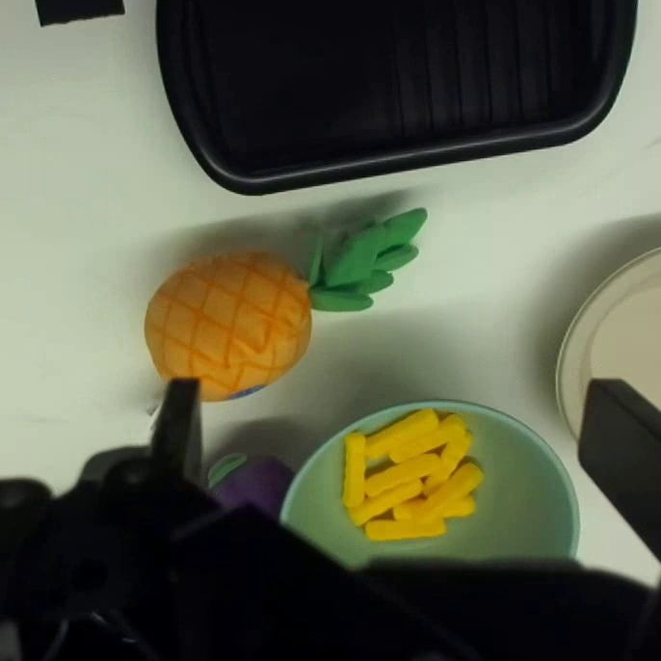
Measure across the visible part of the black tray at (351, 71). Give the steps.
Physical size ≈ 25.6 cm
Edge pixels: (164, 80), (621, 80)
Size in the image = 621 − 164 = 457 px
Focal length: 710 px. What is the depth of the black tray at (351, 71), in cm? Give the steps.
Distance = focal length × physical size / size in the image = 710 × 25.6 / 457 = 39.8 cm
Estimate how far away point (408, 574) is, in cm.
9.5
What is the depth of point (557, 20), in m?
0.402
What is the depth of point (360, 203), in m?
0.436
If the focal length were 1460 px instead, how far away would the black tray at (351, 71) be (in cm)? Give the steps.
Distance = focal length × physical size / size in the image = 1460 × 25.6 / 457 = 81.8 cm
